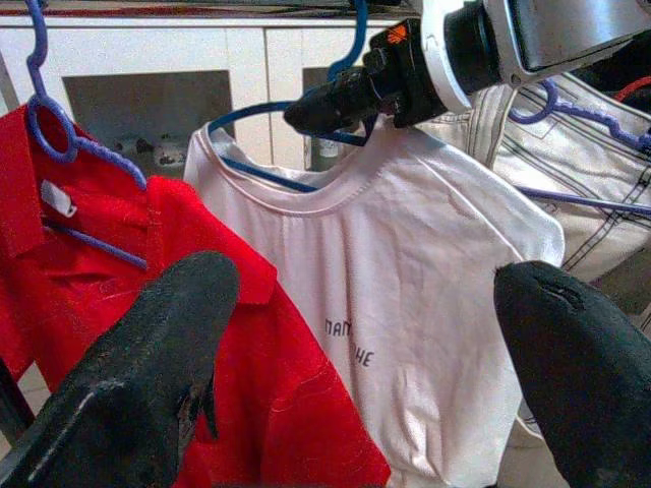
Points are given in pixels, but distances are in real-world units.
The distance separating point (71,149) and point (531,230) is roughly 0.298 metres.
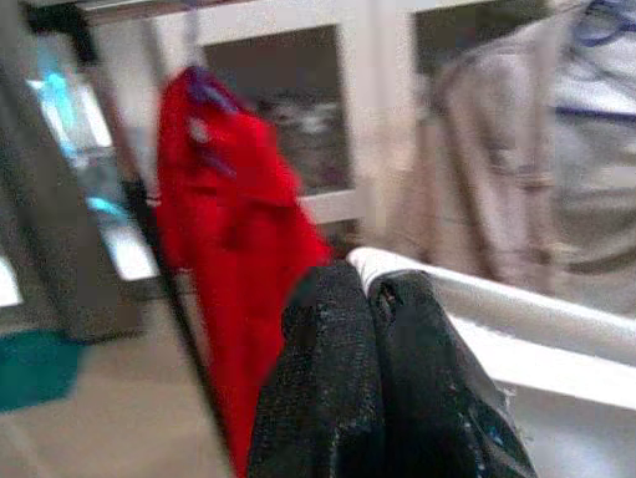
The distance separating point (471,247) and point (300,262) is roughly 0.250 metres.
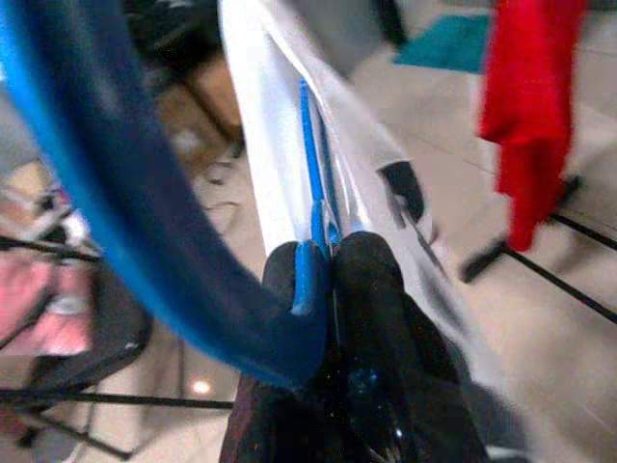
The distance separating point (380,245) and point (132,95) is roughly 0.059 metres.
